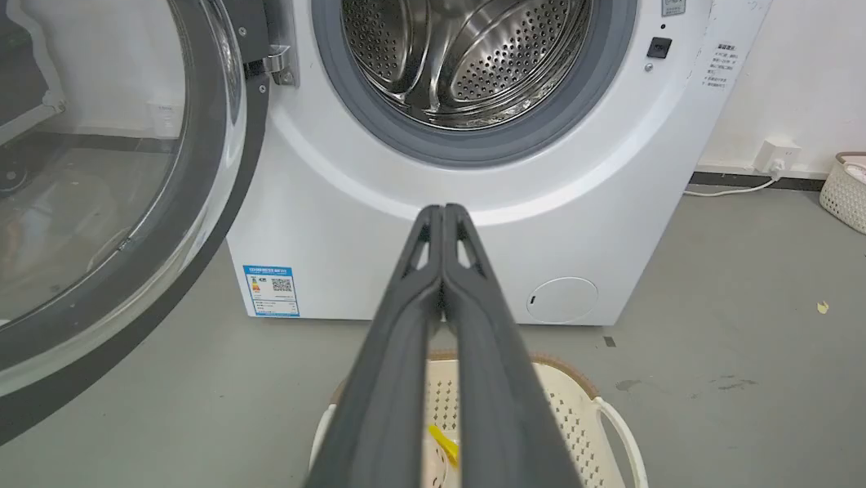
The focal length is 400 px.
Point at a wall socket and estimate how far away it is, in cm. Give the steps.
Pixel: (778, 149)
Opposite edges: (768, 174), (786, 138)
Apparent span = √((786 - 768)² + (174 - 138)²) = 40 px
Real span ≈ 10.9 cm
Distance from the camera = focal length × real span / apparent span = 400 × 10.9 / 40 = 109.0 cm
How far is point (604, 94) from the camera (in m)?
0.465
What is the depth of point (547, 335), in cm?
68.1
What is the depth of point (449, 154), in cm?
49.8
